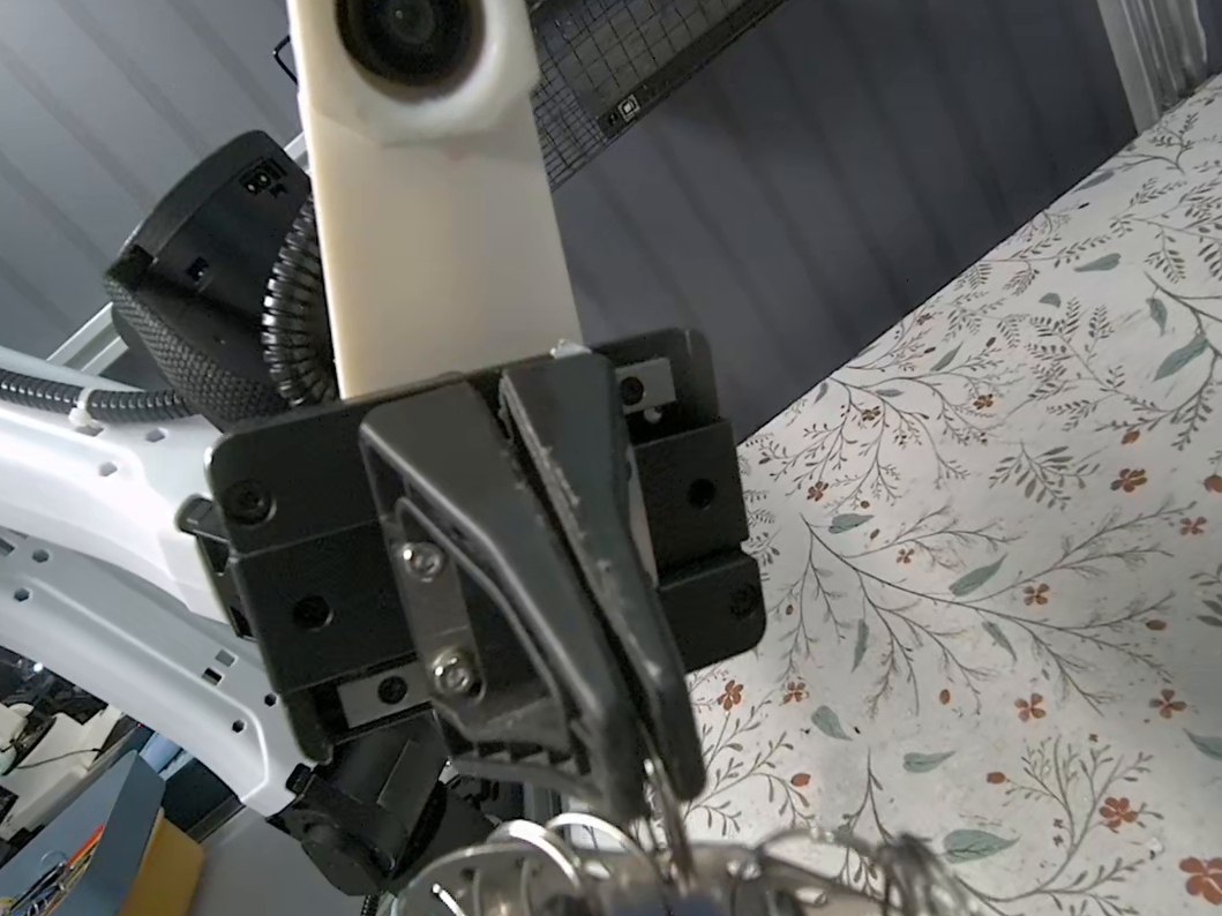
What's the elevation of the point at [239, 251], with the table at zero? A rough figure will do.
33 cm.

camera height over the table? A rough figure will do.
32 cm.

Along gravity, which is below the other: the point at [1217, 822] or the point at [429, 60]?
The point at [1217, 822].

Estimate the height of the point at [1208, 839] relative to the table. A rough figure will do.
0 cm.

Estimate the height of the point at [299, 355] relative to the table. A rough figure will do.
31 cm.

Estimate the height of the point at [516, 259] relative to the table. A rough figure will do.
30 cm.

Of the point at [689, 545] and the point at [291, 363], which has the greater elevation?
The point at [291, 363].

